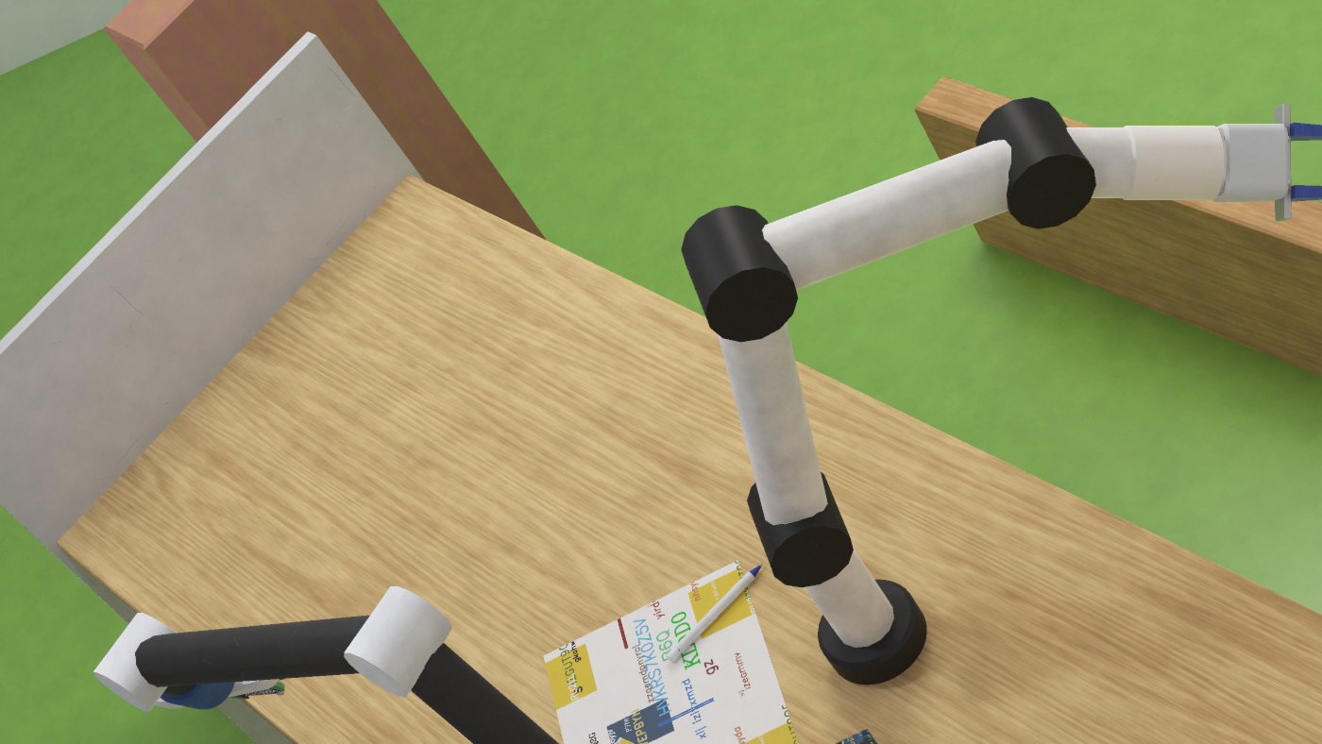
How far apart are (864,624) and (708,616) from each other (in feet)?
0.676

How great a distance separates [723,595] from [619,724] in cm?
15.8

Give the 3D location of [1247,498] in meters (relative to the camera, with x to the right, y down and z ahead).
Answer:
(0.803, 0.174, 3.221)

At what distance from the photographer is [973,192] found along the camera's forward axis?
1.817 meters

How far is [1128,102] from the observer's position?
380.1cm

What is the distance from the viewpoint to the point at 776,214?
4001 mm

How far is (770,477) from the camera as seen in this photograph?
192.3cm

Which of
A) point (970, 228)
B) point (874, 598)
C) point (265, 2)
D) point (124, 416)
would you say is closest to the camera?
point (874, 598)

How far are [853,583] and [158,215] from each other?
1.044 metres

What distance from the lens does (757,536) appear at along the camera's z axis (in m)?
2.269

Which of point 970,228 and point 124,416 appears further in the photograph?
point 970,228

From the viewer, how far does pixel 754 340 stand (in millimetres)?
1812

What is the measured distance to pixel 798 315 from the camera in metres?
3.825

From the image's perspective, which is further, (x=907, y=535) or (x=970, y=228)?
(x=970, y=228)

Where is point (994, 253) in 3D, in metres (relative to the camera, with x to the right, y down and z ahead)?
(0.527, -0.187, 3.720)

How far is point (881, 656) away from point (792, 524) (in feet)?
0.620

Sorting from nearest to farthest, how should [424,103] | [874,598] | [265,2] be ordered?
[874,598]
[265,2]
[424,103]

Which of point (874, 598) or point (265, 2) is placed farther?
point (265, 2)

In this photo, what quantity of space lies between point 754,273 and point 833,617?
1.400 feet

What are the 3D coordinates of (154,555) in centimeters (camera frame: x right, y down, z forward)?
(-56.9, 20.6, 264.3)

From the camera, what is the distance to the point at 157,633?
1.969 meters

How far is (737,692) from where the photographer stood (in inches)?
85.07

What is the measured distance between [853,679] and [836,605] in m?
0.094
